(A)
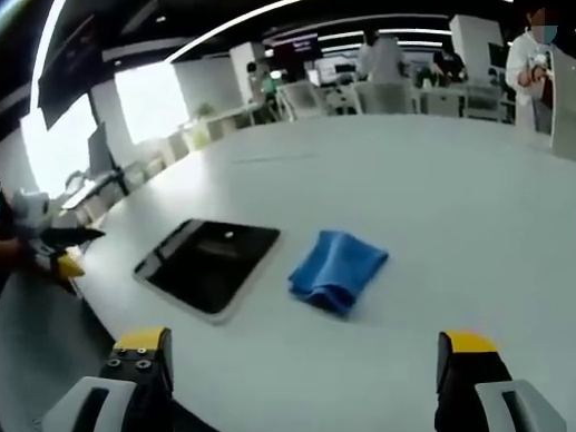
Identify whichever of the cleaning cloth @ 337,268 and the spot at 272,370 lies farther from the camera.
The cleaning cloth @ 337,268.
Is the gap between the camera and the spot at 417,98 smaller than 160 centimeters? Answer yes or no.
No.
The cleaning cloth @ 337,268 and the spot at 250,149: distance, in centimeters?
Approximately 68.8 centimeters.
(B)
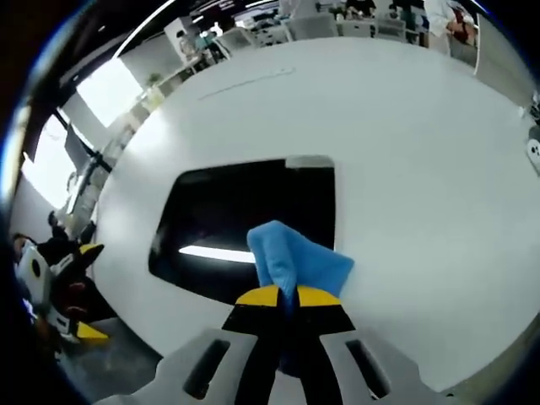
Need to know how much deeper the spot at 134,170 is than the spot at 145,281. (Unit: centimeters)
Approximately 17.2 centimeters.
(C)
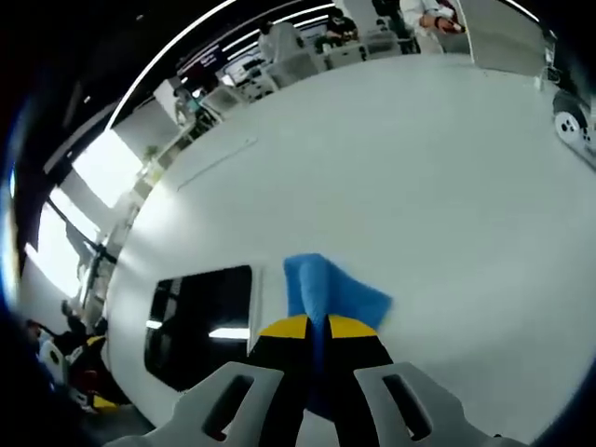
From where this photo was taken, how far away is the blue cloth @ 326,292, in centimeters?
Approximately 12.1 centimeters.
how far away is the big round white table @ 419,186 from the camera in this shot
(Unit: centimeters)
Approximately 17.2 centimeters.
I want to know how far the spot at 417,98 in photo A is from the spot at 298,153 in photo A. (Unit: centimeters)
Approximately 250.1 centimeters.
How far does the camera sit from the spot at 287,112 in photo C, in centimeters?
Approximately 46.1 centimeters.
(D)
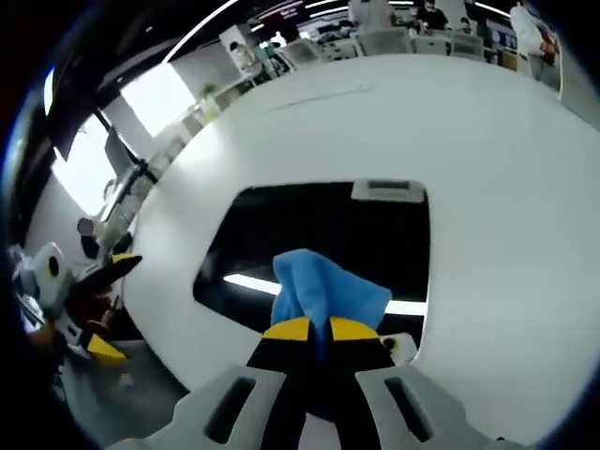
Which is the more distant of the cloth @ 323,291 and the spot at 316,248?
The spot at 316,248.
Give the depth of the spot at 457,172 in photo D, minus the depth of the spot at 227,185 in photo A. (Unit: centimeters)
-40.0 centimeters.
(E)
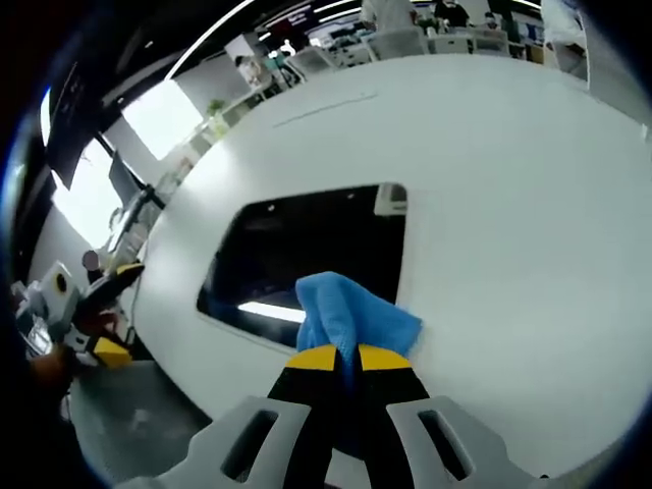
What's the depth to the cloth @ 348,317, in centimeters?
Approximately 11.5 centimeters.
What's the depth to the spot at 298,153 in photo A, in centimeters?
Approximately 64.9 centimeters.
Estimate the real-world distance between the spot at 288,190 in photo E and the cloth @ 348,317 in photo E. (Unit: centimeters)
Approximately 19.8 centimeters.
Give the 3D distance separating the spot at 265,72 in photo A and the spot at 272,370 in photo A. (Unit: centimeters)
Approximately 439.7 centimeters.
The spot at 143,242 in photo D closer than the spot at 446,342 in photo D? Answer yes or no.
No.
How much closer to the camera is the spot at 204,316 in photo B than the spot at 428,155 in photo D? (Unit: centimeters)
4.6 centimeters.
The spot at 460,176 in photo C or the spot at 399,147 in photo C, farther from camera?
The spot at 399,147 in photo C.
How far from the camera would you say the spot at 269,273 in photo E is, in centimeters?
Approximately 19.1 centimeters.
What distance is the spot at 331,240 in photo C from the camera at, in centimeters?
Approximately 17.9 centimeters.
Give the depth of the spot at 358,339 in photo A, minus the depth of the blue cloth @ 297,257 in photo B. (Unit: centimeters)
5.6 centimeters.
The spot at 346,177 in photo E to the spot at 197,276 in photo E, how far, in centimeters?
Approximately 23.6 centimeters.
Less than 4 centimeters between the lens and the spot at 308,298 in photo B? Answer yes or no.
No.
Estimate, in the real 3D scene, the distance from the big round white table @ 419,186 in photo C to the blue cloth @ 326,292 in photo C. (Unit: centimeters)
Approximately 13.9 centimeters.
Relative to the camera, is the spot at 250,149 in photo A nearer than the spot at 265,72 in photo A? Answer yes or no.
Yes.
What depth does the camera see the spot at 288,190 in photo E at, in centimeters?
Approximately 26.3 centimeters.
